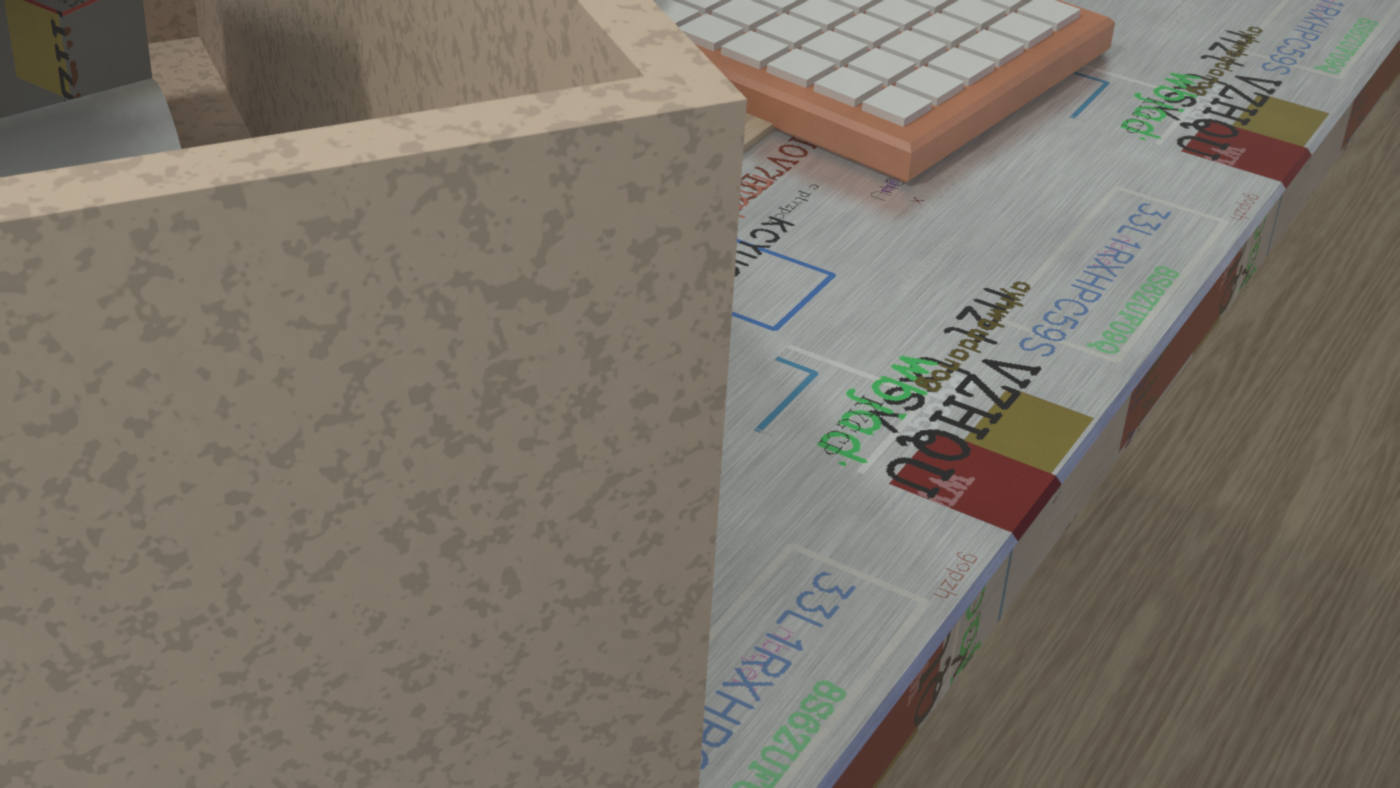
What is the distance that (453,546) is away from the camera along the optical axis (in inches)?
12.90

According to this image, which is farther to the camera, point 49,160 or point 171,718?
point 49,160

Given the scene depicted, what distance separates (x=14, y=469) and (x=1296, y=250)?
1.985 metres

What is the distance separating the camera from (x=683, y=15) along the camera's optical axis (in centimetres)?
68.4

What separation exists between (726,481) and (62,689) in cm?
22.2

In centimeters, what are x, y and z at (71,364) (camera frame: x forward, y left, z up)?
(28.0, 8.7, 0.4)

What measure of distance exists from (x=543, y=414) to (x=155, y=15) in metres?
0.403

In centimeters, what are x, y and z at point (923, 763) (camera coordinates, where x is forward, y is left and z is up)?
(149.5, -16.6, -27.5)

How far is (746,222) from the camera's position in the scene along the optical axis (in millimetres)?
608

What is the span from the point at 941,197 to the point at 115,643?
0.370 metres

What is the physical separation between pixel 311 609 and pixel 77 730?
4.1 centimetres

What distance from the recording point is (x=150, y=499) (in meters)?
0.298

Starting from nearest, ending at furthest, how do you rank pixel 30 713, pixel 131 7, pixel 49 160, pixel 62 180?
pixel 62 180 → pixel 30 713 → pixel 49 160 → pixel 131 7

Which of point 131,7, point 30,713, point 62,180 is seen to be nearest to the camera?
point 62,180

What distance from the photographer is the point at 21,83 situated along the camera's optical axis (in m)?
0.558

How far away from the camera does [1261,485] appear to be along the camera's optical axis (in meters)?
1.791

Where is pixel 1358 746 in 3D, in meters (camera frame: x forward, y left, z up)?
(1.532, -0.501, -0.268)

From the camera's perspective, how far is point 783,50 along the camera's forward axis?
668 mm

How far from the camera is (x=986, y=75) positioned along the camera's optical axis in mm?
665

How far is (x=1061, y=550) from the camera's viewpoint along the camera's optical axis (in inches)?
67.08

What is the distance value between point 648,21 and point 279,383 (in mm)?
83

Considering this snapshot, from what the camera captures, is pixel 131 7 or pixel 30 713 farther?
pixel 131 7

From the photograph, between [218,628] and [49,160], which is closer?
[218,628]
